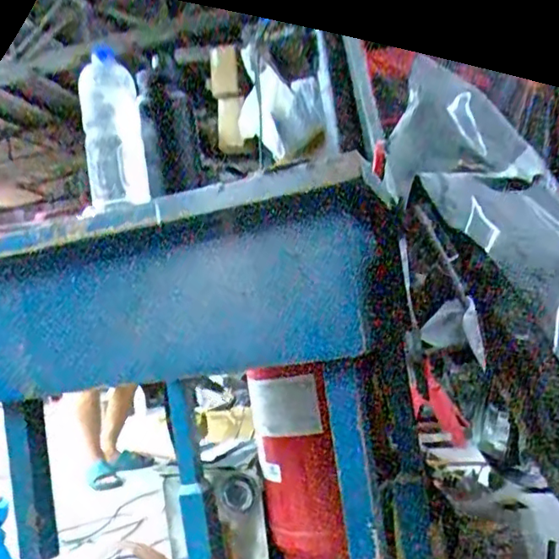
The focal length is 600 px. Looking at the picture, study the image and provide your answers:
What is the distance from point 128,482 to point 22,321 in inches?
73.09

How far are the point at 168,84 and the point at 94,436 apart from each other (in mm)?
2082

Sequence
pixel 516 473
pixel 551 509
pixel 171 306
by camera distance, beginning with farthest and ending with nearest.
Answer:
1. pixel 516 473
2. pixel 551 509
3. pixel 171 306

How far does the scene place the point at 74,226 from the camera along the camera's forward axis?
2.657ft

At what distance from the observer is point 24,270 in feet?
2.762

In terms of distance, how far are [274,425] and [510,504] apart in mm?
708

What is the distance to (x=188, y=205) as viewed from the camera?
724 mm

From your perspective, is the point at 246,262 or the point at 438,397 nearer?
the point at 246,262

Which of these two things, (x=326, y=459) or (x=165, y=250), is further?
(x=326, y=459)

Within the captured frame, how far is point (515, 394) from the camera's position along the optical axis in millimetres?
1836

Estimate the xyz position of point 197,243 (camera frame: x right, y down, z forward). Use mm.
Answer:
(-98, -43, 708)

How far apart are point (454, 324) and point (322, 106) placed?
111.7 centimetres

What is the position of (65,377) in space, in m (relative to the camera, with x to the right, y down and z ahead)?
(-0.301, 0.138, 0.838)

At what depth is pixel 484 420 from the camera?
2.065m

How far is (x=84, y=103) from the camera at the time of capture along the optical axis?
0.859m

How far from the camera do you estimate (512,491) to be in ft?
5.651

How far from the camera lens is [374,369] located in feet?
4.727

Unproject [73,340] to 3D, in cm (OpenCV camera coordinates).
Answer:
(-28.5, 8.4, 82.2)

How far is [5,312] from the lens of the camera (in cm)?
85.6

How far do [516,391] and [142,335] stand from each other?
141.3 cm

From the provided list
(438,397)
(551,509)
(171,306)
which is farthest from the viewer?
(438,397)

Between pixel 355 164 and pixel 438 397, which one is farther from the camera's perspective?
pixel 438 397

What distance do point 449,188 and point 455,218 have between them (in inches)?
2.41
